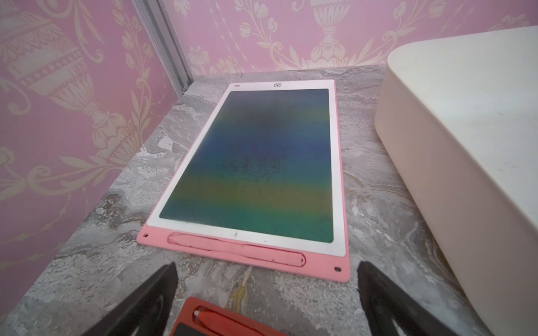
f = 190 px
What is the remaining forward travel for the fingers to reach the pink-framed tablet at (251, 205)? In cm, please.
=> Roughly 8.5 cm ahead of the tips.
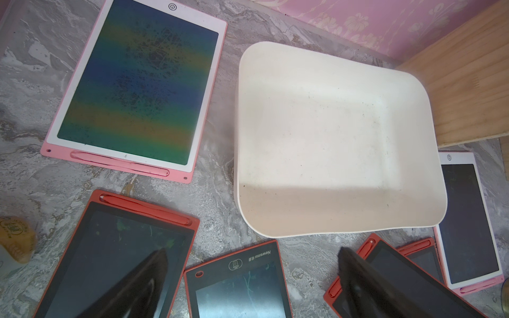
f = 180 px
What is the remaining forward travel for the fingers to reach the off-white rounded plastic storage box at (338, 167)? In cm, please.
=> Roughly 23.2 cm ahead of the tips.
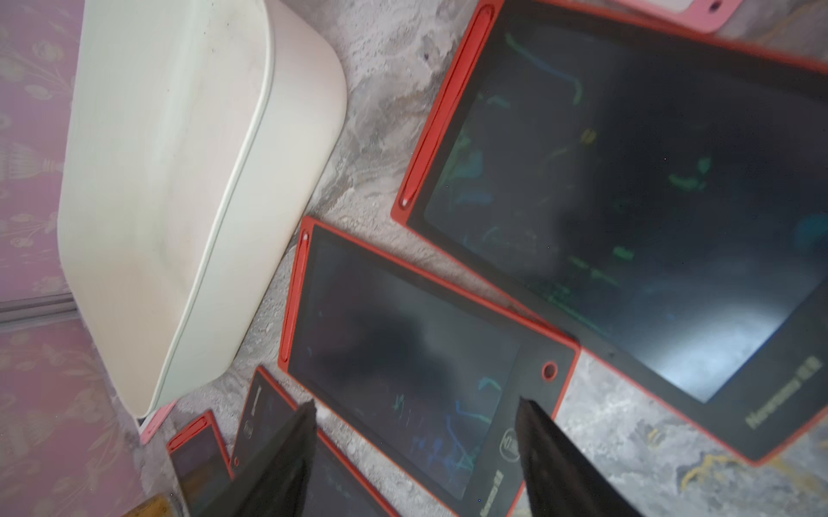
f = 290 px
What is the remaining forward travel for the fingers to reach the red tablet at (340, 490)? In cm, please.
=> Roughly 7.9 cm ahead of the tips.
